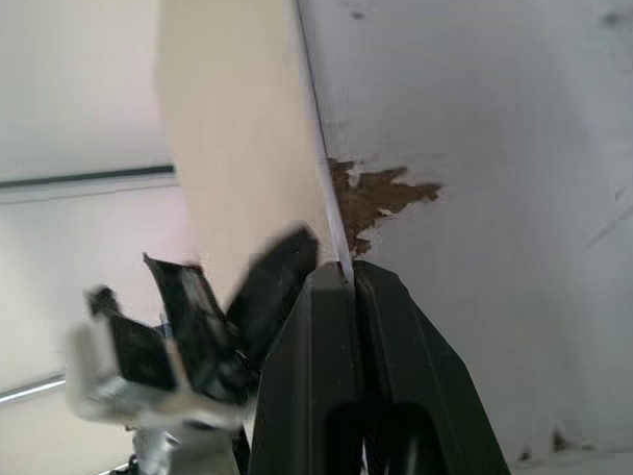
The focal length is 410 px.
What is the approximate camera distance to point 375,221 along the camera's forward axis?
112mm

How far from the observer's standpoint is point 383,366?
0.062 meters

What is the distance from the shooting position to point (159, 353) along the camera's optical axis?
19.5cm

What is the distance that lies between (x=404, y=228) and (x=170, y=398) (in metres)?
0.144

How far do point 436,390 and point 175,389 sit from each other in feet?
0.539

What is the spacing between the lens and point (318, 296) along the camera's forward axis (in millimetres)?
76

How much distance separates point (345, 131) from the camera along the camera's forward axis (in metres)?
0.118

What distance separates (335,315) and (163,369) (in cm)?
14.9

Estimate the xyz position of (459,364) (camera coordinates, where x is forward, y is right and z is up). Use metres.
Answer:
(0.067, 0.023, -0.021)

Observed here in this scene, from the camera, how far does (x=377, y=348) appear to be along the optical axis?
6.5cm

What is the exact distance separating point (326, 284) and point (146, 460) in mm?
230

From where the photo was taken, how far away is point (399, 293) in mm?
78

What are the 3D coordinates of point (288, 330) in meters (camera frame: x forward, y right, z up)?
(0.073, -0.005, -0.017)

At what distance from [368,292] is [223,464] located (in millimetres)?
221

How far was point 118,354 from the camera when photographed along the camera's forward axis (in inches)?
7.02

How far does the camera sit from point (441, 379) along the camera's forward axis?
0.063m

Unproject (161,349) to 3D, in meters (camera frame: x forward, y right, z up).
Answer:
(0.198, -0.075, -0.054)

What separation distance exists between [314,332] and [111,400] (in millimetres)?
154
